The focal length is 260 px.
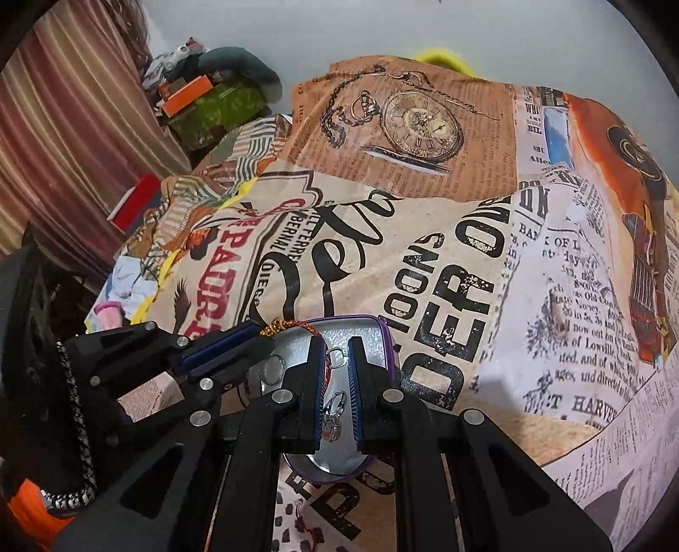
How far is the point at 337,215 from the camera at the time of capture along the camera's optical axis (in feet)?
0.85

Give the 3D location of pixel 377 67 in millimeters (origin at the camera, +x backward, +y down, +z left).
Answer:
(-345, -378, -82)

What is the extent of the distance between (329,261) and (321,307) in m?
0.05

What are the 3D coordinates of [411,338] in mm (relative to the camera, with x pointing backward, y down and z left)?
(-159, 37, -52)

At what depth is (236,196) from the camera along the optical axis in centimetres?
45.3

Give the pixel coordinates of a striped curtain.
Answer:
(63, 128)

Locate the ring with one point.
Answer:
[335,410]

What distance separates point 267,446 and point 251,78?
163.7cm

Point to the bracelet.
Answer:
[324, 374]

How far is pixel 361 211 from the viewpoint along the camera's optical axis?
264 mm

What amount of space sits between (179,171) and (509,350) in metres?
1.82

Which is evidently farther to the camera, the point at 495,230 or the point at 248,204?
the point at 248,204

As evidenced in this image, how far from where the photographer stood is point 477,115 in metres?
0.33

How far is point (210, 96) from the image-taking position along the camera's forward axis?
1.00 m

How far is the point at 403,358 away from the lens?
157 millimetres

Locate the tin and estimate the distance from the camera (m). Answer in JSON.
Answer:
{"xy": [384, 336], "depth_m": 0.143}

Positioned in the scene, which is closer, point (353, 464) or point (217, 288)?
point (353, 464)

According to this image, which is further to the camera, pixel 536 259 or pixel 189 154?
pixel 189 154

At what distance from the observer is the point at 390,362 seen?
135mm

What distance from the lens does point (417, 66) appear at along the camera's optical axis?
1.177 ft

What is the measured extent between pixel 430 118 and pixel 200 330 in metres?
0.41
